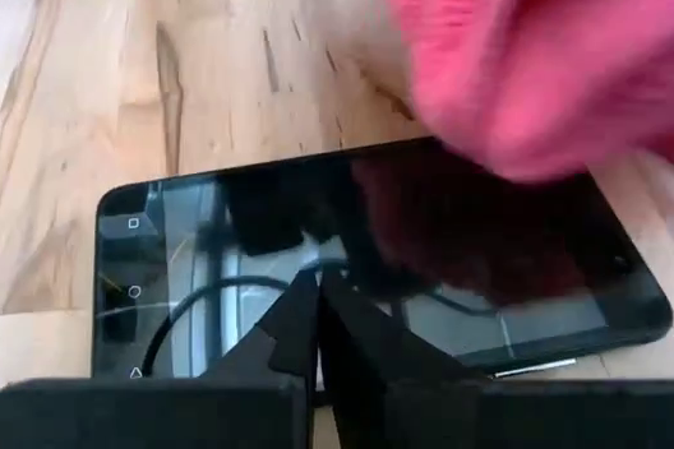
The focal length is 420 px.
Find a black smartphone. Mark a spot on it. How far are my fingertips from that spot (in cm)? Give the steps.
Where the fingertips would meet: at (320, 296), depth ≈ 11.0 cm
Black smartphone: at (498, 264), depth ≈ 9.9 cm
Forward = object depth − fingertip depth = 9.9 − 11.0 = -1.1 cm
Right of the fingertips ≈ 4.2 cm
Down from the fingertips ≈ -0.9 cm
Straight-line distance = √(forward² + right² + down²) = √((-1.1)² + 4.2² + (-0.9)²) = 4.4 cm
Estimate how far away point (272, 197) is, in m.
0.111
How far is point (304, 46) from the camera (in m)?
0.133
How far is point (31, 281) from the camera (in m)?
0.107
